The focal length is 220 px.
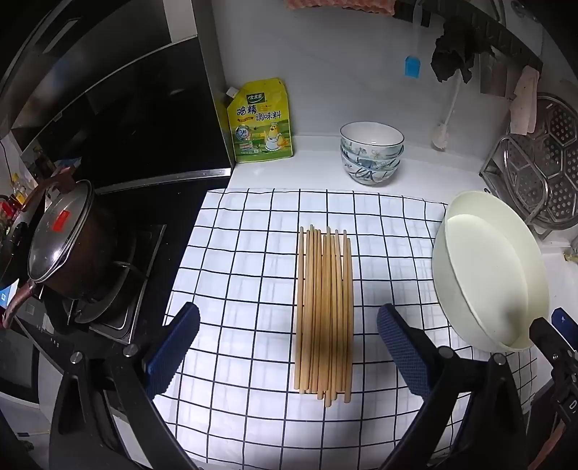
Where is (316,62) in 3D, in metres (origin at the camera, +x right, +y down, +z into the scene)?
(0.053, -0.336, 0.311)

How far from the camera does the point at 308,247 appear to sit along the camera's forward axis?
13.13 inches

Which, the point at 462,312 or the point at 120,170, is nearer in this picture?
the point at 462,312

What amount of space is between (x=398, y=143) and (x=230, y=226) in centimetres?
31.4

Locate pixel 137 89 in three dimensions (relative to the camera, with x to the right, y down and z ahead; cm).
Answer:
(-27.4, -27.8, 25.8)

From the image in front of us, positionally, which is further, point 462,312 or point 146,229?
point 146,229

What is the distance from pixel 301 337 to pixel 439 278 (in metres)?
0.21

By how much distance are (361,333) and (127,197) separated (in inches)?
22.92

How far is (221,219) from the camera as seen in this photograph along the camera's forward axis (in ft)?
1.20

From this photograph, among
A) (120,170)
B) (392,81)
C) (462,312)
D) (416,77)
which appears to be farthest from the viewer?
(120,170)

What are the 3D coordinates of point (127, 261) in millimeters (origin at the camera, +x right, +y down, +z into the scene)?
(-255, 30, 281)

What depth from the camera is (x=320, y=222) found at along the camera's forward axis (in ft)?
1.18

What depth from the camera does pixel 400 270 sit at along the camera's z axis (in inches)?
12.09

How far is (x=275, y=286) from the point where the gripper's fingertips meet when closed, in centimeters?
17.8

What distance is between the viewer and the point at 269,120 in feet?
1.32

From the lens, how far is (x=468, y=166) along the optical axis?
431 millimetres

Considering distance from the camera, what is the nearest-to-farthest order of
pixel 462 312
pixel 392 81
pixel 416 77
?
1. pixel 462 312
2. pixel 416 77
3. pixel 392 81

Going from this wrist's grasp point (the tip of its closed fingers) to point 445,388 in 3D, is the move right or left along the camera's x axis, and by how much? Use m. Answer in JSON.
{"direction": "right", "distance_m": 0.050}

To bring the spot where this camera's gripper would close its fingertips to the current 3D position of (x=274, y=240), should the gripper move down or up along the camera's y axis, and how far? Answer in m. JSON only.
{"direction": "up", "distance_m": 0.037}

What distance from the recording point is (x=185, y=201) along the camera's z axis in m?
0.41

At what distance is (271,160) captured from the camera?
1.515ft

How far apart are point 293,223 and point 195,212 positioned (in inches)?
7.44

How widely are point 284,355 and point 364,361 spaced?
0.336ft

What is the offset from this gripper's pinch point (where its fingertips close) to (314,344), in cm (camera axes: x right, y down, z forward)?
(3.3, 9.4, 12.6)

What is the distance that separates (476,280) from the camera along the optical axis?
0.848ft

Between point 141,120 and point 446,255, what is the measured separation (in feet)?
1.87

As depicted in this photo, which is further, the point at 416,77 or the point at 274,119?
the point at 274,119
